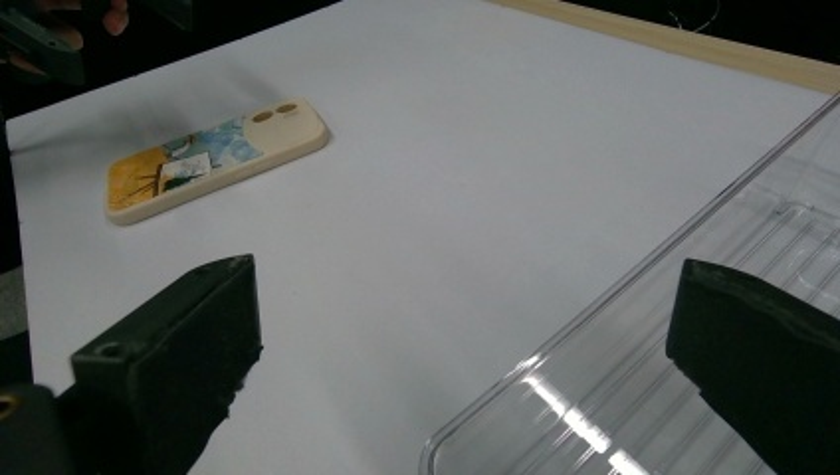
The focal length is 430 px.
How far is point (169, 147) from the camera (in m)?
0.354
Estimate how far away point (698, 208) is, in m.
0.244
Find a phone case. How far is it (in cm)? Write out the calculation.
Location: (179, 171)
Opposite edges: (107, 199), (317, 116)
Size in the image = √((317 - 107)² + (199 - 116)²) = 226 px
True size ≈ 16.9 cm
Depth = focal length · true size / size in the image = 430 · 16.9 / 226 = 32.2 cm
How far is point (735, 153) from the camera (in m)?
0.272
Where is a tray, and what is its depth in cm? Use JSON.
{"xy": [597, 410], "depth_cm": 17.7}
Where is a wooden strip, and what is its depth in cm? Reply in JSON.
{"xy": [809, 74], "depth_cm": 32.2}
